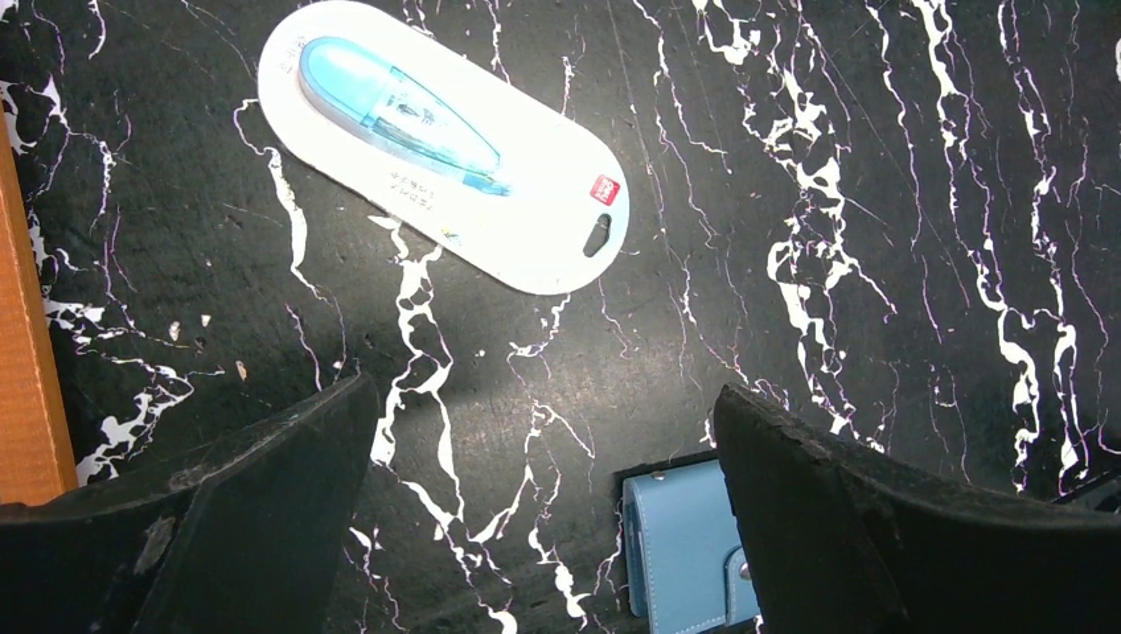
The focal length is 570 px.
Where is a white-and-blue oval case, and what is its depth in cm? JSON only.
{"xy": [450, 145], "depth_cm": 24.7}
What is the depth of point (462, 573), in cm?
26.1
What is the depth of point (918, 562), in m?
0.067
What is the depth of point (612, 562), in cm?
28.2
